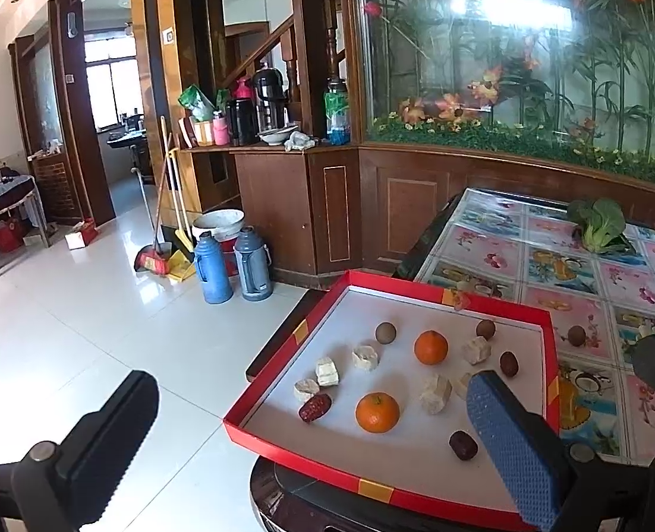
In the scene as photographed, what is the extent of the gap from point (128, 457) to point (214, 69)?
7.487ft

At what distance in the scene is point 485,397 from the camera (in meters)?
0.094

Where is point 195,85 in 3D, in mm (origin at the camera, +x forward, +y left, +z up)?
(1699, 698, 975)

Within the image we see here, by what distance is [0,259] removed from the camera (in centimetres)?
246.8

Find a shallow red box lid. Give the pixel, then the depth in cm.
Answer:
(550, 348), 32.2 cm

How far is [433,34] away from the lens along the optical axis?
49.59 inches

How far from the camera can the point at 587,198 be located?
3.941 ft

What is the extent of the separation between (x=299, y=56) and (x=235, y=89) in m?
0.568

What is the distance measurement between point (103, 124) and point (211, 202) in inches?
138.05

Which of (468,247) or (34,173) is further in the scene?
(34,173)

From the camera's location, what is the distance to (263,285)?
70.91 inches

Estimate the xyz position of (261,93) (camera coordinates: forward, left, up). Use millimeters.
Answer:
(1732, 333, 899)

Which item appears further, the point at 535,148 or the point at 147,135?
the point at 147,135

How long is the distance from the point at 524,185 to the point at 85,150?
11.370 ft

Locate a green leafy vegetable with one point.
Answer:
(598,225)

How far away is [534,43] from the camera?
3.580 ft

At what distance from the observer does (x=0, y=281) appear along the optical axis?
2.125 m

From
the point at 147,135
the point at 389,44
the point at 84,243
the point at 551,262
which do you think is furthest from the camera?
the point at 84,243

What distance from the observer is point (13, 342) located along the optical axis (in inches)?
58.10
